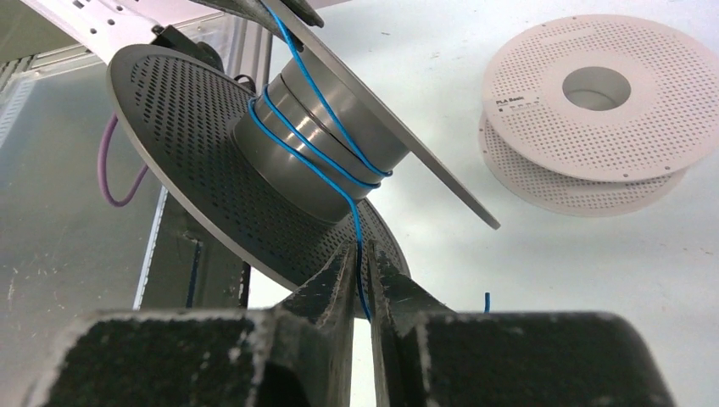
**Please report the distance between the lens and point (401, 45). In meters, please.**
It's 0.506 m away.

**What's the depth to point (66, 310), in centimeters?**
41.4 cm from the camera.

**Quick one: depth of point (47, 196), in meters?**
The camera is 0.516 m from point (47, 196).

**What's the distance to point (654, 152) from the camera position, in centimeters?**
I'd estimate 28.5 cm.

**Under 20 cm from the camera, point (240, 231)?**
yes

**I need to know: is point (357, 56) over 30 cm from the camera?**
yes

